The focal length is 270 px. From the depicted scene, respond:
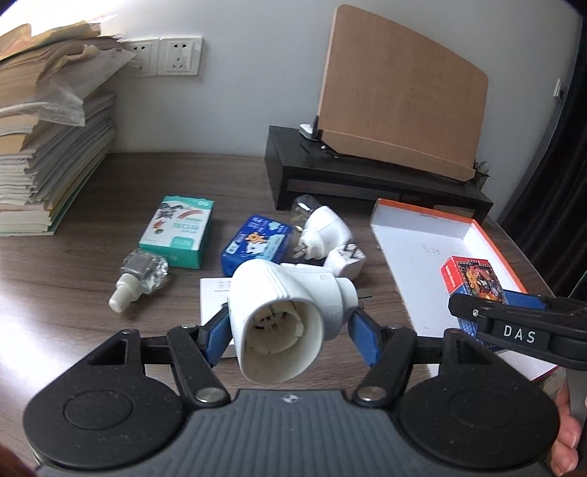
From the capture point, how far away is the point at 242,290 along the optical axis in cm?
11.4

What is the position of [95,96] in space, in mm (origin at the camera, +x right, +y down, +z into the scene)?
(-371, -292, 355)

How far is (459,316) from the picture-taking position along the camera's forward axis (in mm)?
168

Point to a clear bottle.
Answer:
[141, 273]

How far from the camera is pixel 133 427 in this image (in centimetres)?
4.2

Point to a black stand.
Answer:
[367,183]

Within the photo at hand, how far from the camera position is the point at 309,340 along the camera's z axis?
0.405 ft

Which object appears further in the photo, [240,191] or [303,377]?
[240,191]

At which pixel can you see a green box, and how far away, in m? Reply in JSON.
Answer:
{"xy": [180, 229], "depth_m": 0.297}

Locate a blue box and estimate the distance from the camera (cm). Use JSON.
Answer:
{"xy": [254, 243], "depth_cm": 30.2}

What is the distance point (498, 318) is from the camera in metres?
0.115

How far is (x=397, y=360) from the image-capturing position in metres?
0.075

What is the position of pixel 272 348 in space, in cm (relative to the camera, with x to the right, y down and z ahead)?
(-1.0, 4.8, 12.9)

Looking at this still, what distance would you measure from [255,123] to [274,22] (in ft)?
0.724

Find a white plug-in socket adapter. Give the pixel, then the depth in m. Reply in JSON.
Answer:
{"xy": [282, 312], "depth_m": 0.128}

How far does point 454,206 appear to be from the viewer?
513mm

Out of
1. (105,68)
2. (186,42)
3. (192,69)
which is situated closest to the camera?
(105,68)

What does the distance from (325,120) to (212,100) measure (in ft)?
0.784

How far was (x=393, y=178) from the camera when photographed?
42.4cm

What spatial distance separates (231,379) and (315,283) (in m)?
0.144

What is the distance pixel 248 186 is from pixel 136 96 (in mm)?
316

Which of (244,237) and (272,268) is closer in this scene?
(272,268)
